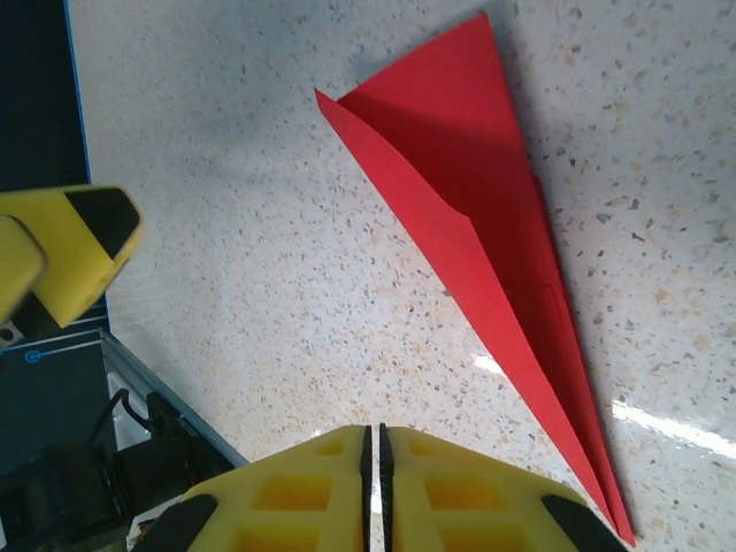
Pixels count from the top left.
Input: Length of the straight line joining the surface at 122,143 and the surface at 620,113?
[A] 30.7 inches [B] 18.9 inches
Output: [B] 18.9 inches
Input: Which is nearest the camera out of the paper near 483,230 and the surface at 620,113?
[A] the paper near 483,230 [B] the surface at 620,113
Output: [B] the surface at 620,113
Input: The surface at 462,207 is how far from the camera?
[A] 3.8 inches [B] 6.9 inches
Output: [B] 6.9 inches
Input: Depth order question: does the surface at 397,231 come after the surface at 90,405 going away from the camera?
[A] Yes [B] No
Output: [B] No
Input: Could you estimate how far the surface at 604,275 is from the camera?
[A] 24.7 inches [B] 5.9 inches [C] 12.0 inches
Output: [B] 5.9 inches
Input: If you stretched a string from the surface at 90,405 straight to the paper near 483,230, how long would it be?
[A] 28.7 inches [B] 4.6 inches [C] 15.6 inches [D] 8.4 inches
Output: [A] 28.7 inches
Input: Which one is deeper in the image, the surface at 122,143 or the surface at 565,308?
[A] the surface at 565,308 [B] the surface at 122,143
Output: [B] the surface at 122,143
